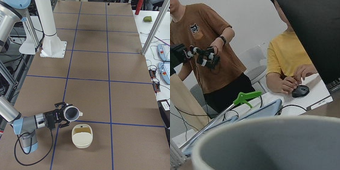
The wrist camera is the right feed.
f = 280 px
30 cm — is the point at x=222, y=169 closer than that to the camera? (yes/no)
yes

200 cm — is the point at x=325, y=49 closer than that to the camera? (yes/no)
yes

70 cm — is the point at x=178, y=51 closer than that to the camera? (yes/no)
no

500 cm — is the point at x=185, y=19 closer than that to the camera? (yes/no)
yes

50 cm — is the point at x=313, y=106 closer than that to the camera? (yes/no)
no

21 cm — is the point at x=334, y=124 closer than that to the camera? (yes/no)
yes

